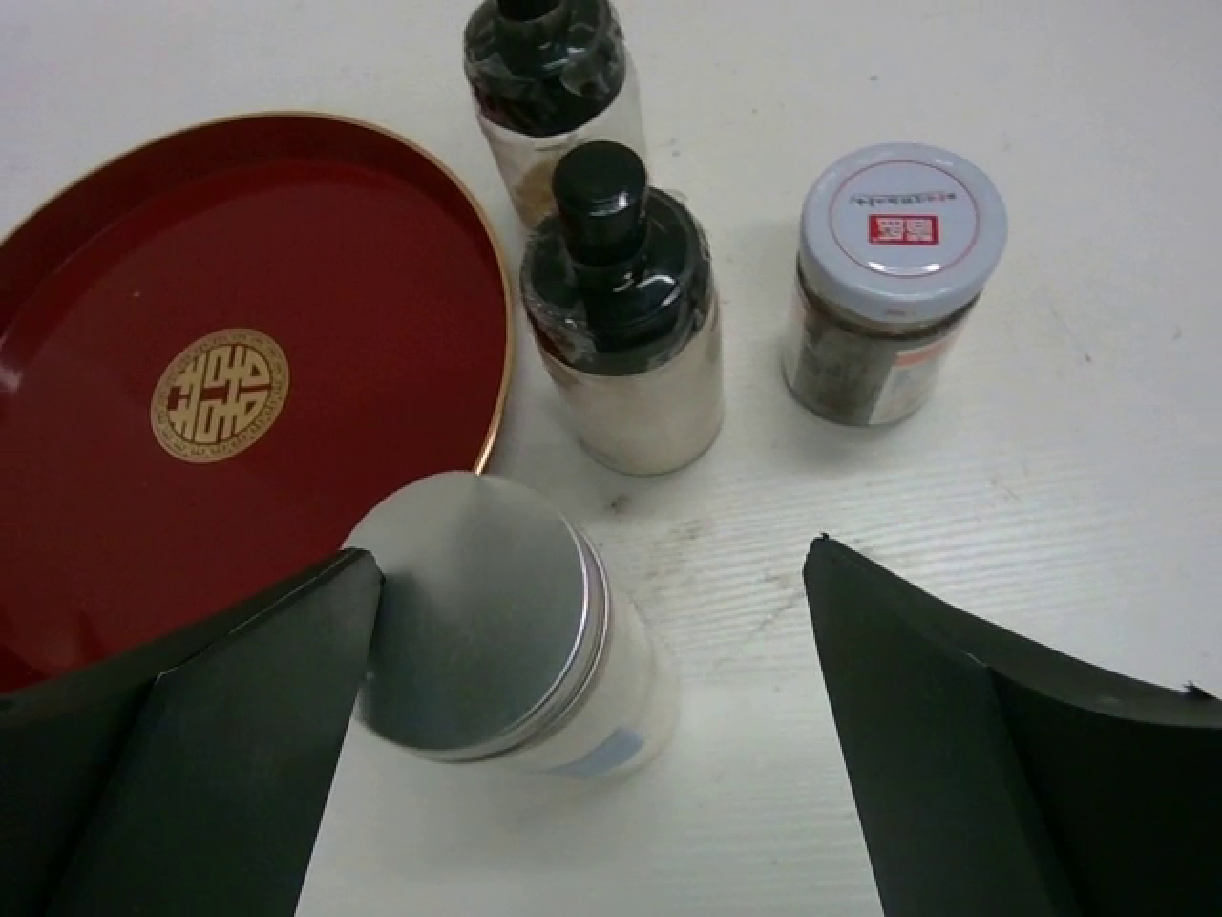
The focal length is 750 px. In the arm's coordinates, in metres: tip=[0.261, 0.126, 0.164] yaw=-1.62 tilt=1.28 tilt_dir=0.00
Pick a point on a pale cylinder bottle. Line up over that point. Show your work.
Pale cylinder bottle: pixel (493, 627)
Spot straight below the gripper: (589, 562)
Error right in the image ≈ -0.016 m
Error up in the image ≈ -0.013 m
Image right, in the arm's axes = (cos(yaw), sin(yaw)) = (cos(-1.62), sin(-1.62)) = (-0.049, -0.999)
Image up, in the arm's axes = (-sin(yaw), cos(yaw)) = (0.999, -0.049)
Move = error right × image right + error up × image up = -0.016 × (-0.049, -0.999) + (-0.013) × (0.999, -0.049) = (-0.012, 0.017) m
Goal = tip + move = (0.261, 0.126) + (-0.012, 0.017) = (0.249, 0.143) m
Distance to move = √((-0.012)² + 0.017²) = 0.021 m
Already lined up (within 0.02 m)? 0.021 ≥ 0.02, so no
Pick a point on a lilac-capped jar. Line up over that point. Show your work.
Lilac-capped jar: pixel (894, 277)
Spot straight below the gripper: (589, 562)
Error right in the image ≈ 0.082 m
Error up in the image ≈ 0.097 m
Image right, in the arm's axes = (cos(yaw), sin(yaw)) = (cos(-1.62), sin(-1.62)) = (-0.049, -0.999)
Image up, in the arm's axes = (-sin(yaw), cos(yaw)) = (0.999, -0.049)
Move = error right × image right + error up × image up = 0.082 × (-0.049, -0.999) + 0.097 × (0.999, -0.049) = (0.093, -0.087) m
Goal = tip + move = (0.261, 0.126) + (0.093, -0.087) = (0.354, 0.039) m
Distance to move = √(0.093² + (-0.087)²) = 0.127 m
Already lined up (within 0.02 m)? 0.127 ≥ 0.02, so no
